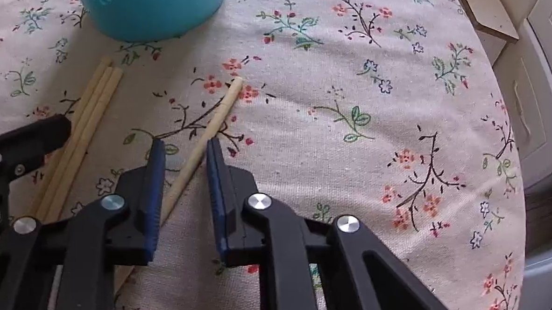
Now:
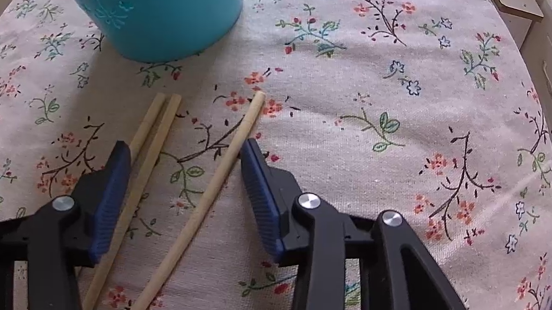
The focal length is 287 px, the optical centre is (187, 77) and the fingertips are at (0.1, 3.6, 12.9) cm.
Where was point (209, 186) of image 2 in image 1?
[184, 165]
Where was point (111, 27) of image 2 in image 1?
[97, 3]
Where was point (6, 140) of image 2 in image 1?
out of view
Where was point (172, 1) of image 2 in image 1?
out of view
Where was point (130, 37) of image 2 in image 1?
[113, 14]
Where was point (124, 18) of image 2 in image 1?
out of view
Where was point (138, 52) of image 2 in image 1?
[118, 31]
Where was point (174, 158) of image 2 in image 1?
[150, 135]
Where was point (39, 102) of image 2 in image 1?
[16, 75]
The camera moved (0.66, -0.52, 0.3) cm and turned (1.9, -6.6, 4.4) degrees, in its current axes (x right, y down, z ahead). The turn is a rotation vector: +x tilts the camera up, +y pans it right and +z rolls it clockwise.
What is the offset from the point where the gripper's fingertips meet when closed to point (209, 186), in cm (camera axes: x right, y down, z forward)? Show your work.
Same point in image 1: (184, 165)
Lens distortion: small
With the camera's turn undone = (184, 165) rotated by (-1.9, 6.6, -4.4) degrees = (225, 175)
Shift in x = 225 - 209 = 16 px
Pixels from centre = 225 - 187 = 38 px
Depth = (focal length * move right - pixels from centre * move ahead) / shift = (287 * 0.66 - 38 * 0.3) / 16 = (189.42 - 11.4) / 16 = 178.02 / 16 = 11.1 cm
Right of the camera ~ 0.9 cm
Down from the camera ~ 4.5 cm
From the fingertips = (right, down, depth) - fingertips = (0.9, 4.5, 11.1) - (0.1, 3.6, 12.9) = (0.8, 0.9, -1.8) cm
Is that point where the fingertips would close? yes
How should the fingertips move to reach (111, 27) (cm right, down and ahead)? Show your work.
Same point in image 1: (97, 3)
Lens distortion: too large to triangulate
Depth by eye ~ 15.7 cm
Right of the camera ~ -4.3 cm
Down from the camera ~ -2.9 cm
From the fingertips = (right, down, depth) - fingertips = (-4.3, -2.9, 15.7) - (0.1, 3.6, 12.9) = (-4.4, -6.5, 2.8) cm
Is that point where the fingertips would close? no
